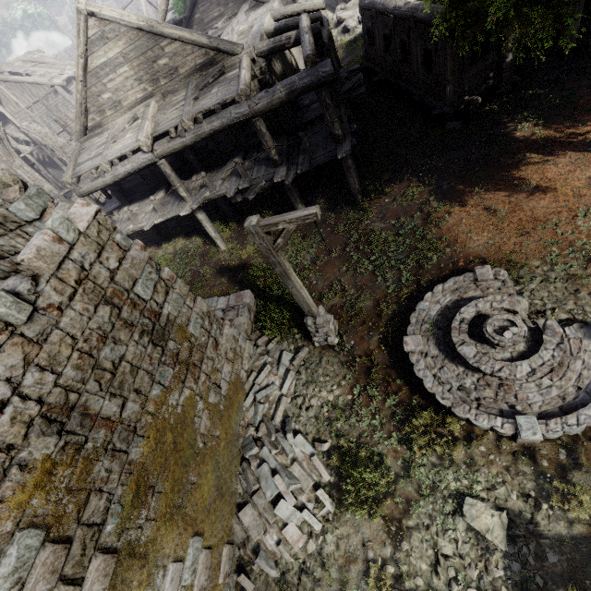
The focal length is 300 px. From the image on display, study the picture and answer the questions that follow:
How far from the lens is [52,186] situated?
81.7 feet

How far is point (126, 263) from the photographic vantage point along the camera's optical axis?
5.84 metres

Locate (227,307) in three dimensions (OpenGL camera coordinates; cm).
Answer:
(-256, -44, -1116)

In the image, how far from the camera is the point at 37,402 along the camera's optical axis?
4.11m

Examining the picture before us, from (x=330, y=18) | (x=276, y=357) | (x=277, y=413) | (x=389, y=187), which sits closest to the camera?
(x=277, y=413)

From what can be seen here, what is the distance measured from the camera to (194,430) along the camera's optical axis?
6.69 meters

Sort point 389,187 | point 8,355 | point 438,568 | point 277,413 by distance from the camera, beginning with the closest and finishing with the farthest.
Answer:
point 8,355 → point 438,568 → point 277,413 → point 389,187

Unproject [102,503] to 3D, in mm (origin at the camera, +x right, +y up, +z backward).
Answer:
(-3016, -3262, -4629)

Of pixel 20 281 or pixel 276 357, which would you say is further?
pixel 276 357

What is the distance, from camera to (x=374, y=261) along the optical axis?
10.2 metres

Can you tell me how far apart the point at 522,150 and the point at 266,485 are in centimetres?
1297

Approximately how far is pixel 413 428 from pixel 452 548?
7.12 ft

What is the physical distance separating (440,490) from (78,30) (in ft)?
57.4

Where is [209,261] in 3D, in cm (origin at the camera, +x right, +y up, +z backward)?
(-422, 165, -1444)

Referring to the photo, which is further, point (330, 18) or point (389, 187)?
point (330, 18)

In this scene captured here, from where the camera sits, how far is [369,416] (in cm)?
757

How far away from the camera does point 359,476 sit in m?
6.63

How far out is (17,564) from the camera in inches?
140

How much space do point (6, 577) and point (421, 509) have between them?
664cm

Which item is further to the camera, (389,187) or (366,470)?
(389,187)

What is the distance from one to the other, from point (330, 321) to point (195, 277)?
27.0ft

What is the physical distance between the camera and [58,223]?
4.80m

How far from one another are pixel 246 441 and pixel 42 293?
6073 millimetres
